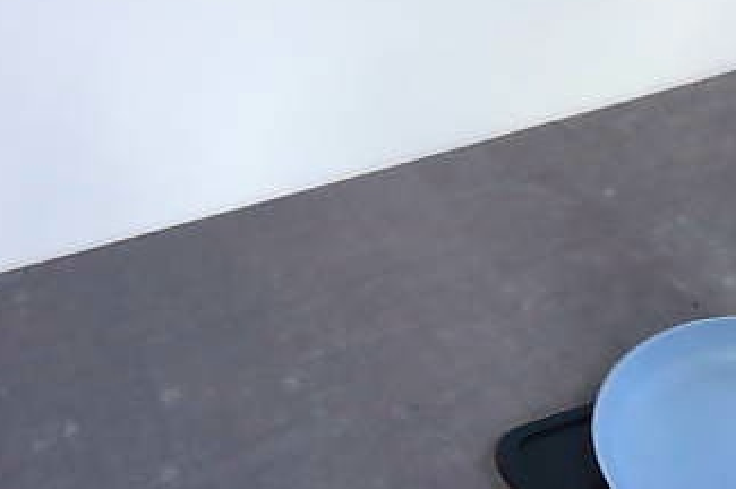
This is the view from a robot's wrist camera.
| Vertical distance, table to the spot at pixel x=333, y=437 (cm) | 0 |
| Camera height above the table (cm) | 49 |
